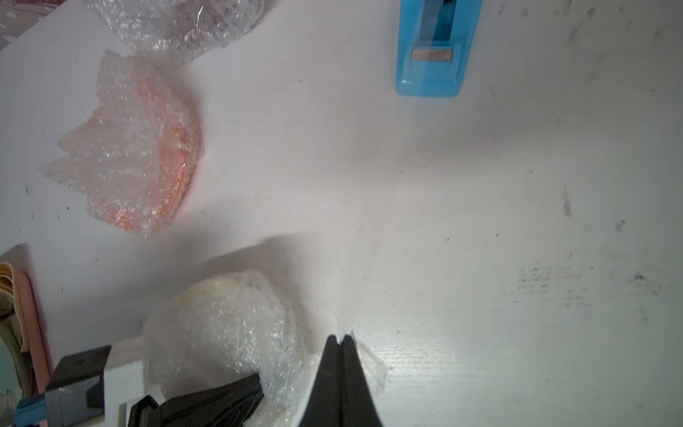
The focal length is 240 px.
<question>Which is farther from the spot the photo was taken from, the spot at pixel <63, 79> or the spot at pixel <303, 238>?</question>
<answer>the spot at pixel <63, 79></answer>
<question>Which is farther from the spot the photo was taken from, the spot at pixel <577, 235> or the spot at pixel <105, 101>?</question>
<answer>the spot at pixel <105, 101></answer>
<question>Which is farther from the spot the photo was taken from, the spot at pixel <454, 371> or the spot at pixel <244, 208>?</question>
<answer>the spot at pixel <244, 208></answer>
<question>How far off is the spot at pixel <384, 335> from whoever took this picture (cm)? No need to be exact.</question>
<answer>21 cm</answer>
